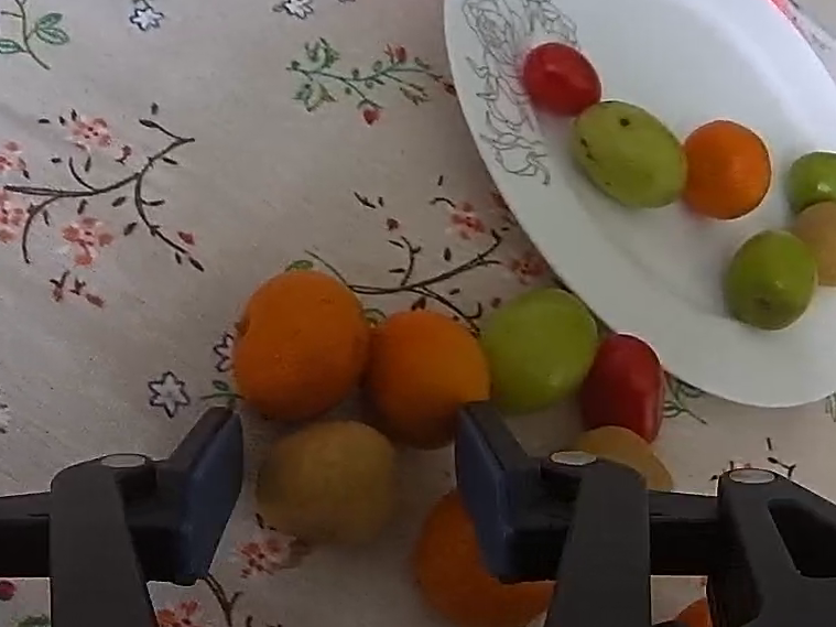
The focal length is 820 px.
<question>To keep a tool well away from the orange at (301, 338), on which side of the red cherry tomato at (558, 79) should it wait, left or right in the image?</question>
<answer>right</answer>
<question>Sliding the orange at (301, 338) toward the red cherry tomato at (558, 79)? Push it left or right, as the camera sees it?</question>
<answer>right</answer>
